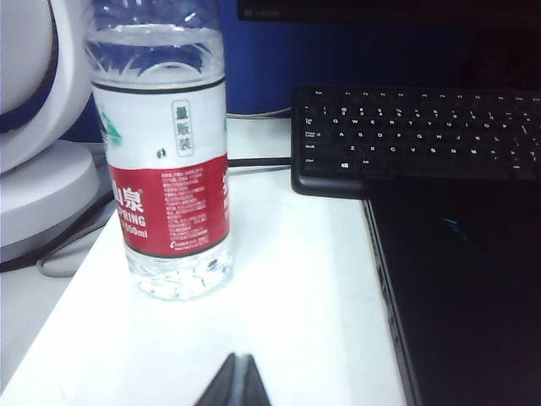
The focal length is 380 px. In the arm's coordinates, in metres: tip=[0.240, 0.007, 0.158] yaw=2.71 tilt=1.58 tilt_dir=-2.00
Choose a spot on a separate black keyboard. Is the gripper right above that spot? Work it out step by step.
Separate black keyboard: pixel (353, 134)
Spot straight below the gripper: below the image
Offset right in the image ≈ 0.079 m
Offset up in the image ≈ 0.296 m
Image right, in the arm's axes = (cos(yaw), sin(yaw)) = (cos(2.71), sin(2.71)) = (-0.908, 0.418)
Image up, in the arm's axes = (-sin(yaw), cos(yaw)) = (-0.418, -0.908)
Move = offset right * image right + offset up * image up = 0.079 * (-0.908, 0.418) + 0.296 * (-0.418, -0.908) = (-0.195, -0.236) m
New position = tip + move = (0.240, 0.007) + (-0.195, -0.236) = (0.045, -0.229) m
Distance to move = sqrt((-0.195)^2 + (-0.236)^2) = 0.306 m
Lined up (within 0.02 m)? 0.306 >= 0.02, so no
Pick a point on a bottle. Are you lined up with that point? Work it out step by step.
Bottle: pixel (155, 51)
Spot straight below the gripper: below the image
Offset right in the image ≈ -0.043 m
Offset up in the image ≈ 0.107 m
Image right, in the arm's axes = (cos(yaw), sin(yaw)) = (cos(2.71), sin(2.71)) = (-0.908, 0.418)
Image up, in the arm's axes = (-sin(yaw), cos(yaw)) = (-0.418, -0.908)
Move = offset right * image right + offset up * image up = -0.043 * (-0.908, 0.418) + 0.107 * (-0.418, -0.908) = (-0.006, -0.115) m
New position = tip + move = (0.240, 0.007) + (-0.006, -0.115) = (0.234, -0.108) m
Distance to move = sqrt((-0.006)^2 + (-0.115)^2) = 0.115 m
Lined up (within 0.02 m)? 0.115 >= 0.02, so no
